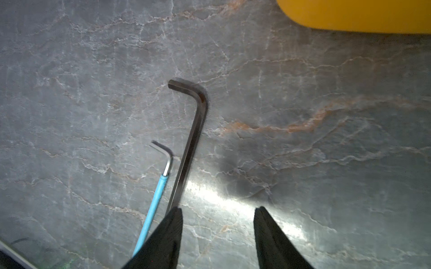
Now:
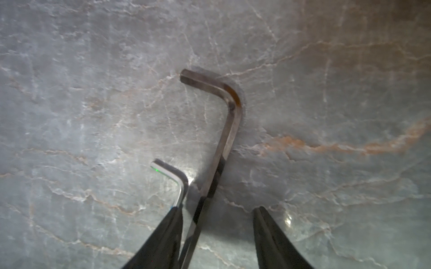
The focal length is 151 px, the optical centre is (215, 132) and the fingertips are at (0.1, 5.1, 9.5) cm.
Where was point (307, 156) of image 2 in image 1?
[251, 135]
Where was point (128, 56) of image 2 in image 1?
[138, 73]
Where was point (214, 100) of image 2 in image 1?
[190, 99]
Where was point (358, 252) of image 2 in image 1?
[289, 204]
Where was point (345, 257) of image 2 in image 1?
[280, 208]
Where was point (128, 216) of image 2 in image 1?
[134, 182]
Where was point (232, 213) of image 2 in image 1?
[203, 177]
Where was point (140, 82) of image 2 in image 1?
[144, 89]
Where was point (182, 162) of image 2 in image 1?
[170, 142]
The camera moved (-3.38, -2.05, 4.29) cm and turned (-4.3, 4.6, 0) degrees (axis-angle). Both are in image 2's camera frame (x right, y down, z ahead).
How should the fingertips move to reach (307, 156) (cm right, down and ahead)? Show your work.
Match in image 1: (251, 135)
Lens distortion: small
Without the rotation = (251, 135) rotated by (4.3, -4.6, 0) degrees = (238, 124)
Shift in x = 238 − 307 = -69 px
Pixels from centre = 238 − 215 = 23 px
Depth = (focal length × move right − pixels from centre × move ahead) / shift = (151 × (-3.38) − 23 × 4.29) / (-69) = (-510.38 − 98.67) / (-69) = -609.05 / (-69) = 8.8 cm
Right of the camera = (x − centre x) × depth / focal length = (307 − 215) × 8.8 / 151 = 5.4 cm
Down from the camera = (y − centre y) × depth / focal length = (156 − 132) × 8.8 / 151 = 1.4 cm
Offset = (right, down, depth) − fingertips = (5.4, 1.4, 8.8) − (0.1, 5.1, 9.5) = (5.3, -3.7, -0.7) cm
Between the fingers? no
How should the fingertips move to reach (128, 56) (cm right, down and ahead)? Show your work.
Match in image 1: (138, 73)
Lens distortion: small
Without the rotation = (138, 73) rotated by (4.3, -4.6, 0) degrees = (119, 56)
Shift in x = 119 − 128 = -9 px, too small to triangulate
Depth by eye ≈ 10.0 cm
Right of the camera ≈ -5.7 cm
Down from the camera ≈ -4.7 cm
Offset = (right, down, depth) − fingertips = (-5.7, -4.7, 10.0) − (0.1, 5.1, 9.5) = (-5.8, -9.8, 0.5) cm
Between the fingers? no
